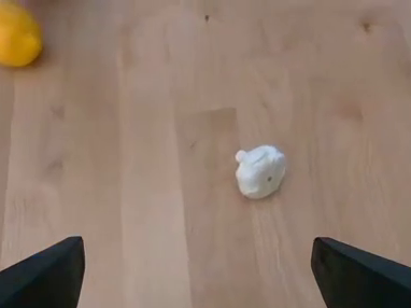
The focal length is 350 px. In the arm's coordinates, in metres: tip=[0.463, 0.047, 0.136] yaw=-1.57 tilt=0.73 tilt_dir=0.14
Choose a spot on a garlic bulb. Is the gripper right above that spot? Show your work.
Garlic bulb: pixel (260, 171)
Spot straight below the gripper: (211, 298)
Gap right in the image ≈ 0.036 m
Gap up in the image ≈ 0.076 m
Image right, in the arm's axes = (cos(yaw), sin(yaw)) = (cos(-1.57), sin(-1.57)) = (0.001, -1.000)
Image up, in the arm's axes = (-sin(yaw), cos(yaw)) = (1.000, 0.001)
Move = gap right × image right + gap up × image up = 0.036 × (0.001, -1.000) + 0.076 × (1.000, 0.001) = (0.076, -0.036) m
Goal = tip + move = (0.463, 0.047) + (0.076, -0.036) = (0.539, 0.011) m
Length of the move = √(0.076² + (-0.036)²) = 0.084 m
Lined up (within 0.02 m)? 0.084 ≥ 0.02, so no
